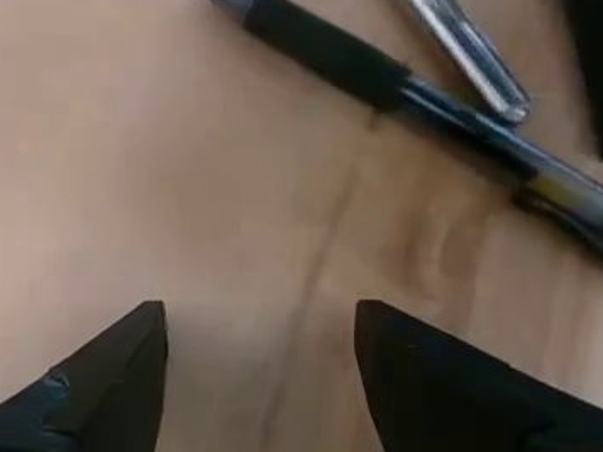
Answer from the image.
[request] Looking at this photo, what's the depth of point (x=248, y=271)?
[reply] roughly 11.5 cm
[request] So how far away from us is point (x=405, y=297) in this picture?
[reply] roughly 12.2 cm
[request] How far off is point (x=363, y=87) from whoever took this picture?
[reply] roughly 13.0 cm
[request] Is point (x=237, y=285) nearer than 16 cm to the camera or not?
[reply] yes
[request] Say the depth of point (x=100, y=290).
[reply] roughly 10.7 cm
